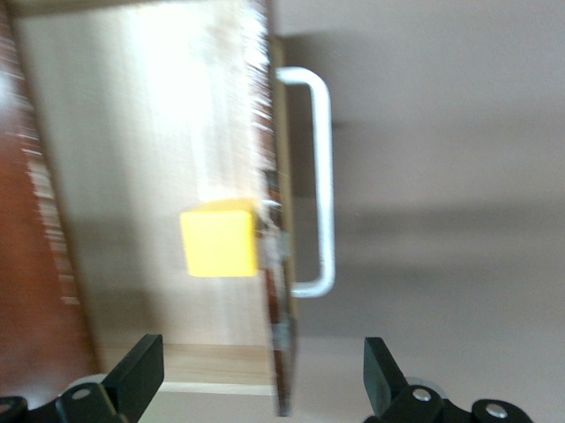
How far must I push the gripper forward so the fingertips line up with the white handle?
0.104 meters.

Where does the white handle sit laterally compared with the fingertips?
Right by 0.037 meters.

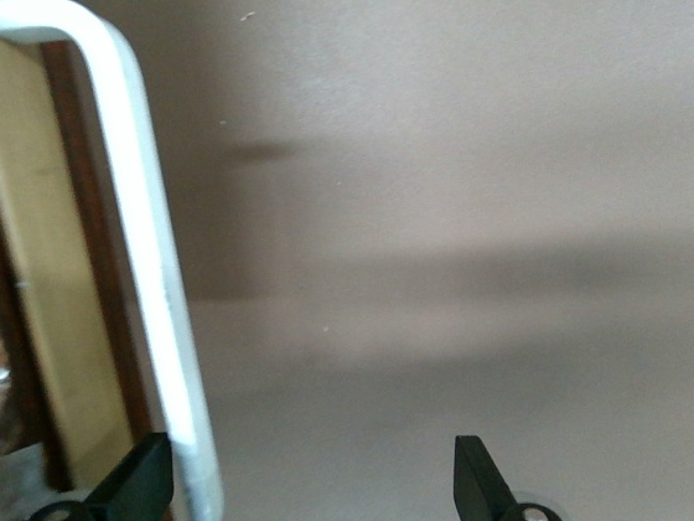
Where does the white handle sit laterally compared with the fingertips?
Left by 0.077 meters.

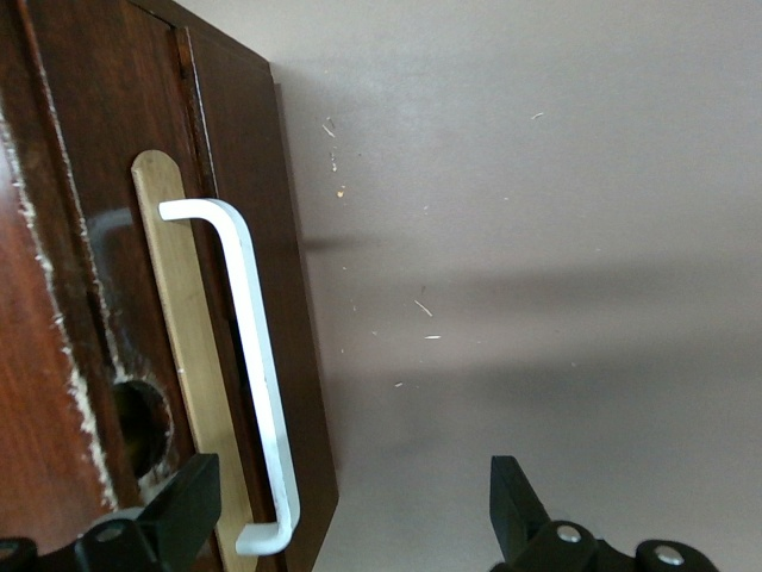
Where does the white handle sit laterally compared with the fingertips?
Left by 0.049 meters.

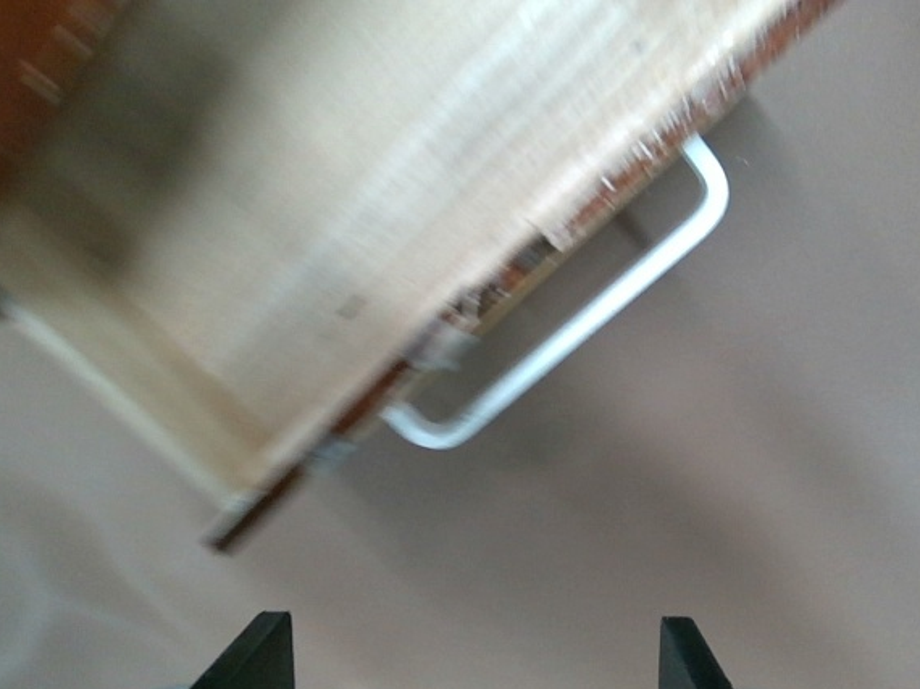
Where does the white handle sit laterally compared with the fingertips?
Left by 0.027 meters.

